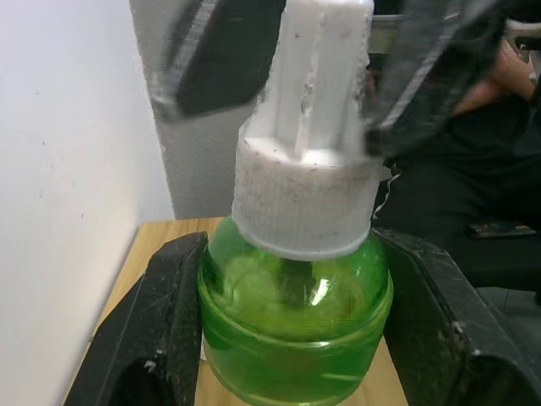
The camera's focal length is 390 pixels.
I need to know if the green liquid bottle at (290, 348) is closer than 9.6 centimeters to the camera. yes
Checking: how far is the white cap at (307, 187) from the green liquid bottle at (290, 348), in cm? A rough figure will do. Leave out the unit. 3
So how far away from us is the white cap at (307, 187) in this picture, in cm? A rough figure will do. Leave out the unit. 6
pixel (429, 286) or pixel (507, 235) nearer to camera pixel (429, 286)
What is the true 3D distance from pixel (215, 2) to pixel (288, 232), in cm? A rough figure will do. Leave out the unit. 4
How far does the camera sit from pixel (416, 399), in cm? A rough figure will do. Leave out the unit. 7
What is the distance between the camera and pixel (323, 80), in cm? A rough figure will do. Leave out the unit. 6
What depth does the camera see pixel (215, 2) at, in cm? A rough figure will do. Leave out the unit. 7
